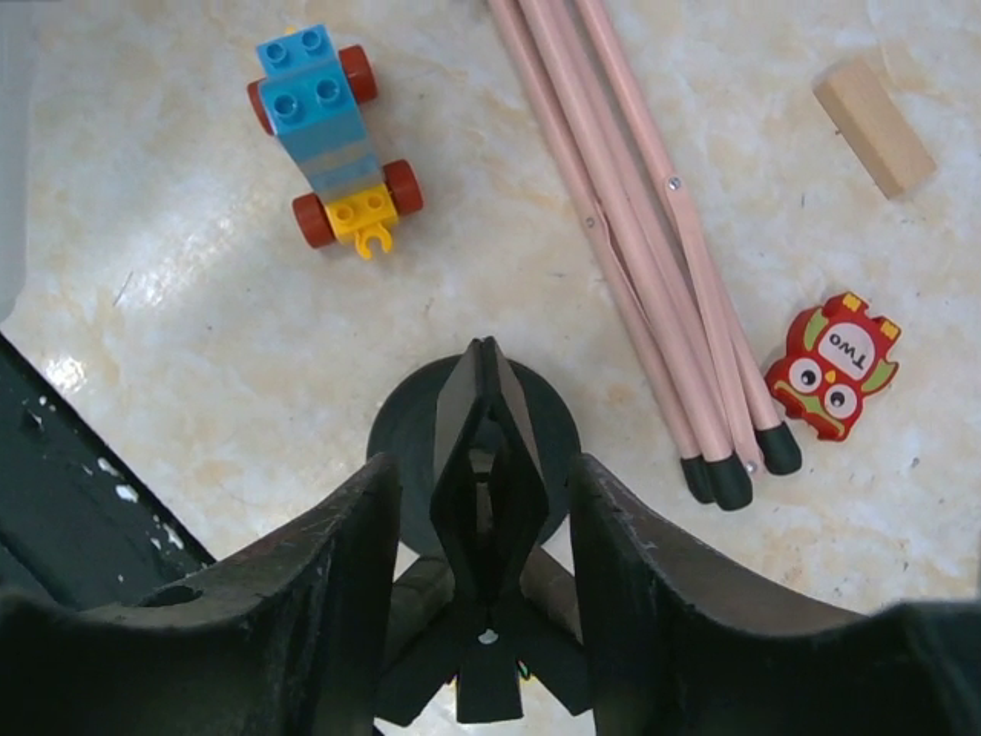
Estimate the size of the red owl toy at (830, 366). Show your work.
Actual span ~ 6.6 cm
Opposite edges: (792, 418), (867, 317)
Span in the image = sqrt((867 - 792)**2 + (418 - 317)**2) = 126 px
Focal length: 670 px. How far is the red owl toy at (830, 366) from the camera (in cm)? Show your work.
Distance = focal length * actual span / span in the image = 670 * 6.6 / 126 = 35.1 cm
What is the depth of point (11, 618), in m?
0.033
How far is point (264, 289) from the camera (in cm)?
34.5
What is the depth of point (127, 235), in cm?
34.3
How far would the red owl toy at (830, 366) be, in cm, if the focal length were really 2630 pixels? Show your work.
Distance = focal length * actual span / span in the image = 2630 * 6.6 / 126 = 137.8 cm
